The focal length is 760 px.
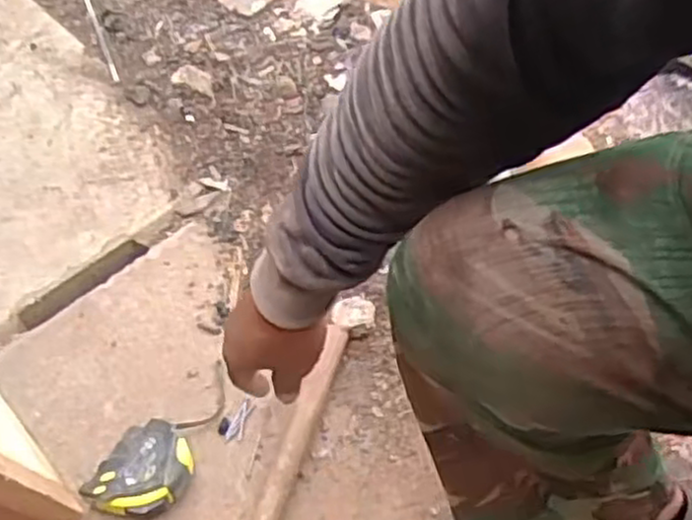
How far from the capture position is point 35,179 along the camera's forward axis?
3.477 feet

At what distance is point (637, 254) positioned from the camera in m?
0.39

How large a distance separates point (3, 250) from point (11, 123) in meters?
0.22

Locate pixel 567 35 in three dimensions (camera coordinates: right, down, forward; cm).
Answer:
(9.8, -9.9, 34.6)

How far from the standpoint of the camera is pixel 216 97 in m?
1.15

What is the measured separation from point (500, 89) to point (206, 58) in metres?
0.89

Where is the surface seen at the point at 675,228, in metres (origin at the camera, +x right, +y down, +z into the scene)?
(0.168, -0.016, 0.393)

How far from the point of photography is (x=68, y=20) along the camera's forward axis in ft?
4.11

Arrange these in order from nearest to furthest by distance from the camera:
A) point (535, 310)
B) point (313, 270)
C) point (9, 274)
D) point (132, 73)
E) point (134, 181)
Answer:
point (535, 310) < point (313, 270) < point (9, 274) < point (134, 181) < point (132, 73)

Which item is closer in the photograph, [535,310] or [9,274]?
[535,310]

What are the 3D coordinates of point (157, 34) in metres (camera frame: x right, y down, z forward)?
(-0.299, -0.356, 1.225)

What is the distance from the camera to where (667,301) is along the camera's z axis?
38.8 cm

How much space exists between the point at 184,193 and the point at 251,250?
13.5 cm

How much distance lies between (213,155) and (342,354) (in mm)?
365

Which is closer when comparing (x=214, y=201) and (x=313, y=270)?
(x=313, y=270)

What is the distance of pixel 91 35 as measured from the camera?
1240 mm

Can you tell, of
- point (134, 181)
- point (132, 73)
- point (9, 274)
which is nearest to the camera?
point (9, 274)

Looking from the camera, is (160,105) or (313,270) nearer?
(313,270)

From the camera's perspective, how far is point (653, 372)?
1.350ft

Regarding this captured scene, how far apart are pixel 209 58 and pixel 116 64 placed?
0.15m

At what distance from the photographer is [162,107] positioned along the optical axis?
44.99 inches

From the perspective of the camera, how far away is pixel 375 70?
0.43 meters
